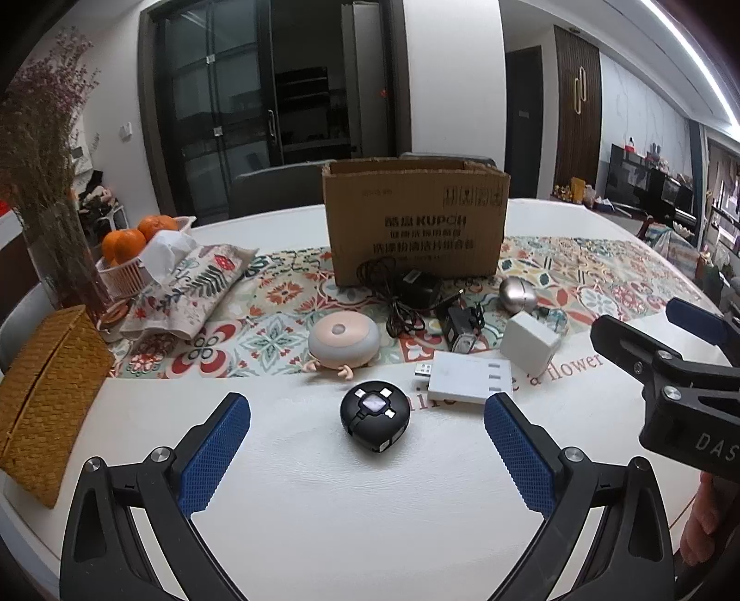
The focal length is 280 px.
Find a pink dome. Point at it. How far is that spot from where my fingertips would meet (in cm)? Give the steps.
Where the fingertips would meet: at (366, 388), depth ~ 13.1 cm
Pink dome: at (344, 340), depth ~ 25.8 cm
Ahead = object depth - fingertip depth = 25.8 - 13.1 = 12.7 cm
Right of the fingertips ~ -2.0 cm
Down from the fingertips ~ -1.1 cm
Distance = sqrt(ahead**2 + right**2 + down**2) = sqrt(12.7**2 + (-2.0)**2 + (-1.1)**2) = 12.9 cm
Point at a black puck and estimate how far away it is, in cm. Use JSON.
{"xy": [374, 414], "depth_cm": 19.8}
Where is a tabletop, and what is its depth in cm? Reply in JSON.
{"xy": [287, 486], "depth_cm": 17.9}
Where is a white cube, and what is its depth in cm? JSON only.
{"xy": [529, 341], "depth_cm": 23.2}
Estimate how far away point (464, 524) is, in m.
0.148
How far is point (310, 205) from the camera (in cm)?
73.2
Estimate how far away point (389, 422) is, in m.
0.194
